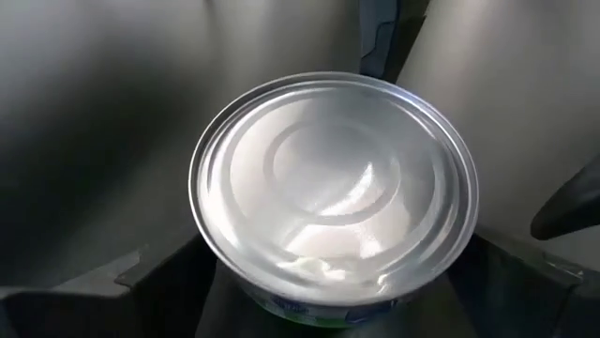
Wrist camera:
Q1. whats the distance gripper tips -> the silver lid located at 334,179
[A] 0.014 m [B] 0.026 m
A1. B

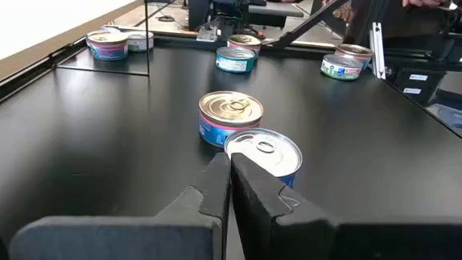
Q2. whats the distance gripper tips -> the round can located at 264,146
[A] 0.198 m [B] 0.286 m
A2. A

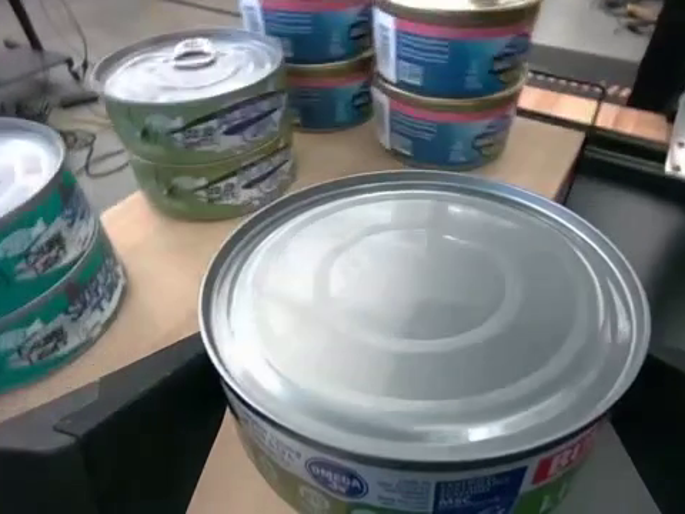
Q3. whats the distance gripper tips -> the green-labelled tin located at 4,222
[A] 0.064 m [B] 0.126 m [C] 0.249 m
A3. B

